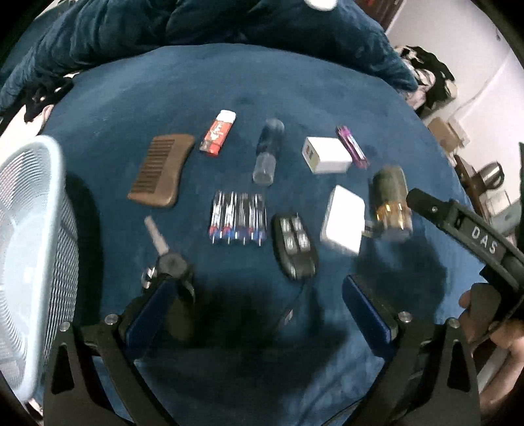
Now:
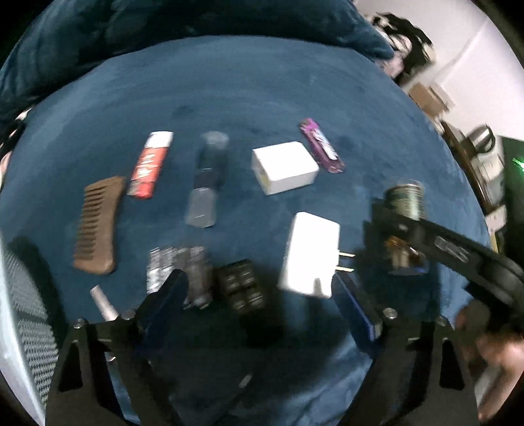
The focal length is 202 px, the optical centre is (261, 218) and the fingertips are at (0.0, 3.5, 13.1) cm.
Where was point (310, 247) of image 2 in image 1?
[344, 213]
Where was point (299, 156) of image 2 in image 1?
[340, 148]
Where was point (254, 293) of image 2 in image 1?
[303, 237]
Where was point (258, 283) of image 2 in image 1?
[305, 231]
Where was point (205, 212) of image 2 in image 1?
[268, 171]
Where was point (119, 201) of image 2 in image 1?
[188, 153]
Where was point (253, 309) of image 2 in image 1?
[301, 250]
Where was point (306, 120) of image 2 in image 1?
[342, 126]
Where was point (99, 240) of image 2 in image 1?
[163, 178]
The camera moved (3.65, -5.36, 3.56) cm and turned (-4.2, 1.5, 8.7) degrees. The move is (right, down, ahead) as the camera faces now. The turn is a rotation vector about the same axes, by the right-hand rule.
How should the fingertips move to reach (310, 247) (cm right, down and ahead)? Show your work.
In image 1: (344, 213)
Lens distortion: small
With the camera's turn undone = (344, 213) rotated by (4.2, -1.5, -8.7) degrees = (336, 186)
Parallax in y = 186 - 247 = -61 px
Pixels from centre = 186 - 218 = -32 px
Depth = (focal length × move down - pixels from centre × move ahead) / parallax = (202 × (-5.36) - (-32) × 3.56) / (-61) = (-1082.72 - (-113.92)) / (-61) = -968.8 / (-61) = 15.9 cm
Right of the camera ≈ 4.0 cm
Down from the camera ≈ 2.4 cm
From the fingertips = (right, down, depth) - fingertips = (4.0, 2.4, 15.9) - (0.0, 3.5, 13.1) = (4.0, -1.1, 2.8) cm
Between the fingers? no
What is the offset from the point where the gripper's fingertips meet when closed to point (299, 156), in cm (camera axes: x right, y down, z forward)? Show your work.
In image 1: (340, 148)
Lens distortion: too large to triangulate
Depth by eye ≈ 17.2 cm
Right of the camera ≈ 3.5 cm
Down from the camera ≈ -5.6 cm
From the fingertips = (right, down, depth) - fingertips = (3.5, -5.6, 17.2) - (0.0, 3.5, 13.1) = (3.5, -9.1, 4.1) cm
Between the fingers? no
